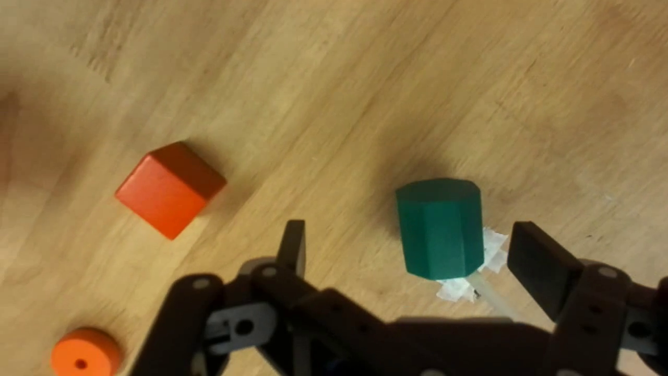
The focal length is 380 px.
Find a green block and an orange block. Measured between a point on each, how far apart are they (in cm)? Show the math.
Green block: at (439, 205), depth ≈ 16.4 cm
Orange block: at (173, 183), depth ≈ 16.8 cm
Difference across the image ≈ 11.6 cm
Depth difference = 16.8 - 16.4 = 0.4 cm
Total distance = √(difference across the image² + depth difference²) = √(11.6² + 0.4²) = 11.6 cm
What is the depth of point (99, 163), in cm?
19.9
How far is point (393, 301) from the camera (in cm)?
21.9
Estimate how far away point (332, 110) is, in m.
0.19
